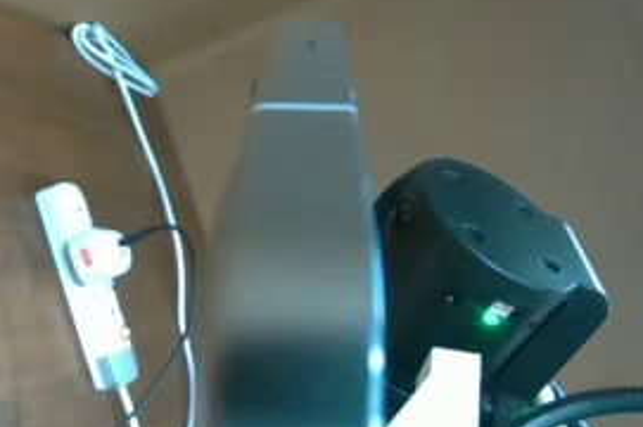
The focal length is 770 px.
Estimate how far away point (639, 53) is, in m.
0.99
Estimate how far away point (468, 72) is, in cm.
104.9
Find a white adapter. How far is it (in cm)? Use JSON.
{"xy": [93, 259], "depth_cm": 71.1}
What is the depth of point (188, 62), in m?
1.15
